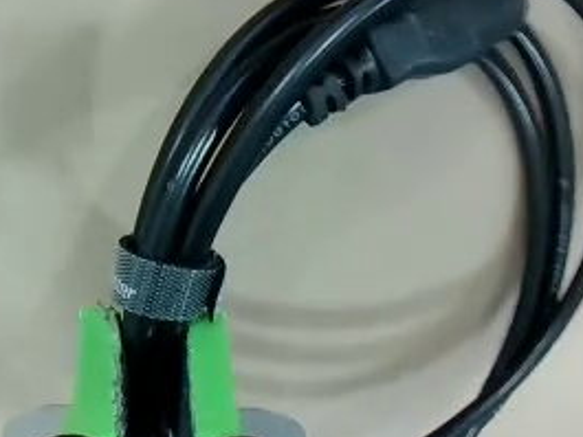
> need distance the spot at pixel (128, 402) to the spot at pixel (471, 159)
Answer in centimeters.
11.8
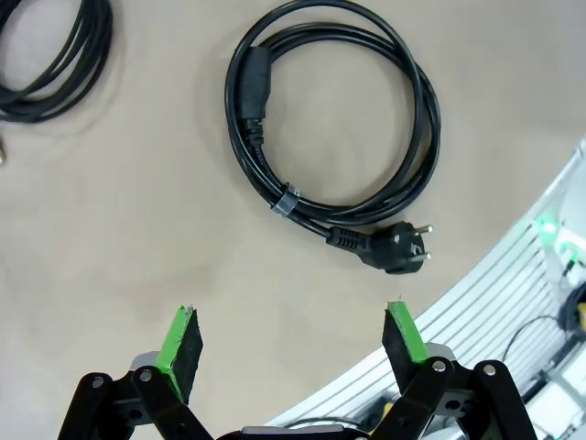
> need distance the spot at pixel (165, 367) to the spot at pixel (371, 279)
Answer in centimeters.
19.0
